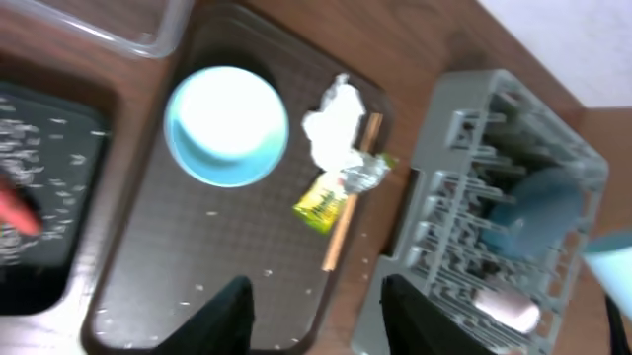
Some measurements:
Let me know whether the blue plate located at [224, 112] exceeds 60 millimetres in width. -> yes
